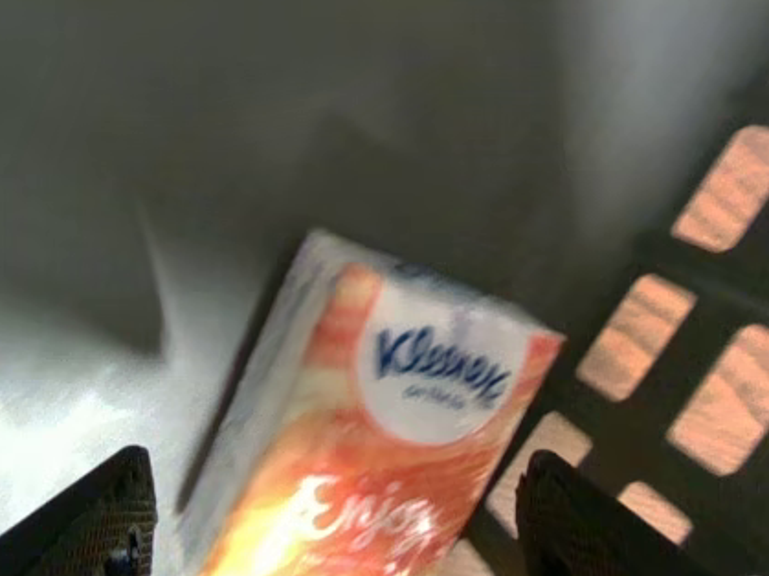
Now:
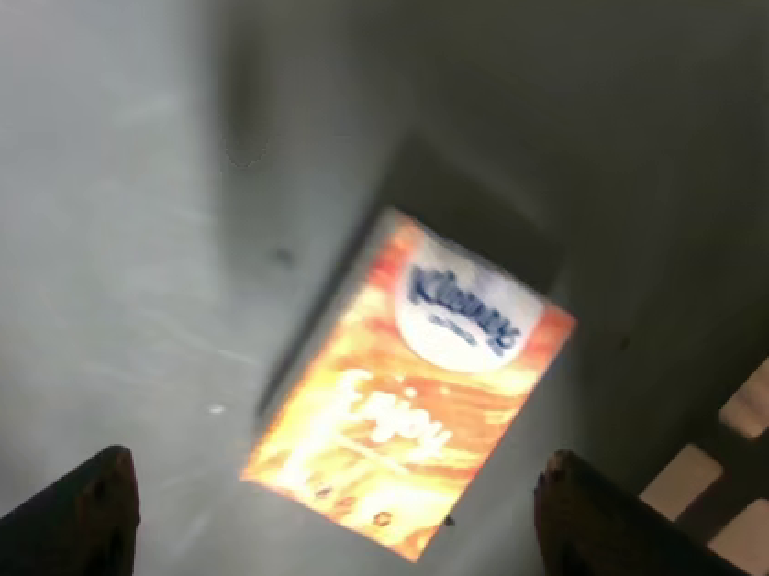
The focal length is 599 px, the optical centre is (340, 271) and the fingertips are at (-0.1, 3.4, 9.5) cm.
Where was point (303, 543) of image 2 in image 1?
out of view
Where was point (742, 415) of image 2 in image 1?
[602, 374]
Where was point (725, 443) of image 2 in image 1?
[589, 408]
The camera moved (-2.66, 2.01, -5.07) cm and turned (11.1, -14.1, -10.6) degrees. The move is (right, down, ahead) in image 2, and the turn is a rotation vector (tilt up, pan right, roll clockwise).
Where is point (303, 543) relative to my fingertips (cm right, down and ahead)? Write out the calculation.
In image 1: out of view, so can't triangulate
Estimated depth ≈ 18.0 cm
Right of the camera = (x - centre x) * depth / focal length = (303 - 340) * 18.0 / 599 = -1.1 cm
Down from the camera = (y - centre y) * depth / focal length = (543 - 271) * 18.0 / 599 = 8.2 cm
Offset = (right, down, depth) - fingertips = (-1.1, 8.2, 18.0) - (-0.1, 3.4, 9.5) = (-1.0, 4.8, 8.5) cm
Between the fingers? no
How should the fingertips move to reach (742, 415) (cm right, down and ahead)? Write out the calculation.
In image 1: (602, 374)
Lens distortion: small
Without the rotation = (602, 374) rotated by (-11.1, 14.1, 10.6) degrees = (787, 601)
Parallax in y = 601 - 415 = 186 px
Pixels from centre = 601 - 271 = 330 px
Depth = (focal length * move down - pixels from centre * move ahead) / parallax = (599 * 2.01 - 330 * (-5.07)) / 186 = (1203.99 - (-1673.1)) / 186 = 2877.09 / 186 = 15.5 cm
Right of the camera ≈ 10.6 cm
Down from the camera ≈ 3.8 cm
Offset = (right, down, depth) - fingertips = (10.6, 3.8, 15.5) - (-0.1, 3.4, 9.5) = (10.7, 0.4, 6.0) cm
Between the fingers? no
